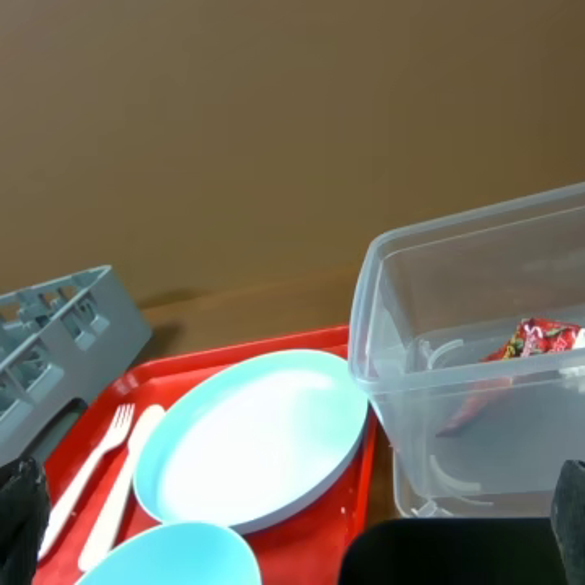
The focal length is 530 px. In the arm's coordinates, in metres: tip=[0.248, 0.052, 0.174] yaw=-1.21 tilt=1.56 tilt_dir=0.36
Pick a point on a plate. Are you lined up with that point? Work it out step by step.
Plate: at (252, 444)
Going straight down, the gripper lands: below the picture
Gap right in the picture ≈ -0.103 m
Gap up in the picture ≈ 0.240 m
Picture right, in the arm's axes = (cos(yaw), sin(yaw)) = (cos(-1.21), sin(-1.21)) = (0.353, -0.936)
Picture up, in the arm's axes = (-sin(yaw), cos(yaw)) = (0.936, 0.353)
Move = gap right × picture right + gap up × picture up = -0.103 × (0.353, -0.936) + 0.240 × (0.936, 0.353) = (0.188, 0.181) m
New position = tip + move = (0.248, 0.052) + (0.188, 0.181) = (0.436, 0.233) m
Distance to move = √(0.188² + 0.181²) = 0.261 m
Lined up (within 0.02 m)? 0.261 ≥ 0.02, so no
